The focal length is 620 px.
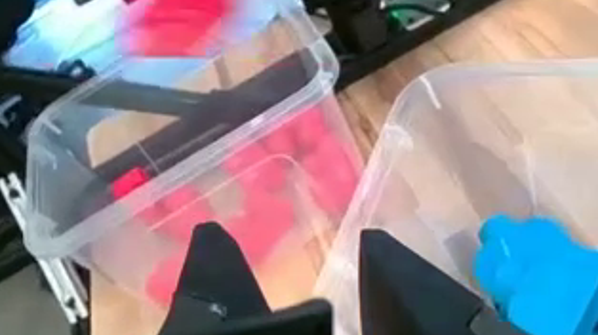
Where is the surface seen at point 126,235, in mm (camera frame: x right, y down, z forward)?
(-123, 48, 445)

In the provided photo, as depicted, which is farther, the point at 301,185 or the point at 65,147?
the point at 65,147

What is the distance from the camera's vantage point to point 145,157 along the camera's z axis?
606mm

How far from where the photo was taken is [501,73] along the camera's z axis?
1.093 feet

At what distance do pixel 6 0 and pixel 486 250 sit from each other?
90.78 inches

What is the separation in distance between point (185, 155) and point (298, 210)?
0.575 ft

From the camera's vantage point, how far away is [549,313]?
1.156ft

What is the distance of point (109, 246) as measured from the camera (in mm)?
448

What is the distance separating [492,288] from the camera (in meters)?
0.396

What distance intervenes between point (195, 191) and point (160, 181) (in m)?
0.031

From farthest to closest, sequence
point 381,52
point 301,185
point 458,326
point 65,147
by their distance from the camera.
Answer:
point 381,52, point 65,147, point 301,185, point 458,326

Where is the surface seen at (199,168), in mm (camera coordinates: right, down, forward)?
(-66, 0, 412)

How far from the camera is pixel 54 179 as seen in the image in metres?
0.511

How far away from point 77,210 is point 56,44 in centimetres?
250.9

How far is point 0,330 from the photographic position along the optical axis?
76.12 inches

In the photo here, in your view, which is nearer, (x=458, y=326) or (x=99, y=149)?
(x=458, y=326)

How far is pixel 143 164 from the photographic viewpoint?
60.9 centimetres

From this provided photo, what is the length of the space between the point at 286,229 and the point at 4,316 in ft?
5.836

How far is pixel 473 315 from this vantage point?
78 millimetres

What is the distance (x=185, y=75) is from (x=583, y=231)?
1.216ft

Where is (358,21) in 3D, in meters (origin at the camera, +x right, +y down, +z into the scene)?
(0.058, -0.142, 0.596)

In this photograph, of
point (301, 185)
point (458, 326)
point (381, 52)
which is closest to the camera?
point (458, 326)

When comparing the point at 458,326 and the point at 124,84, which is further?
the point at 124,84
